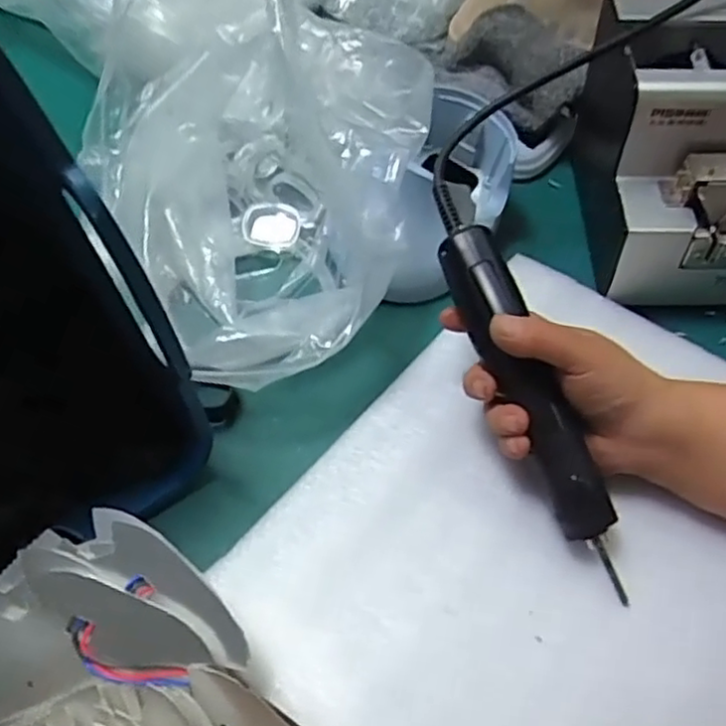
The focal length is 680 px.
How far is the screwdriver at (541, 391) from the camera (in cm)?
40.1
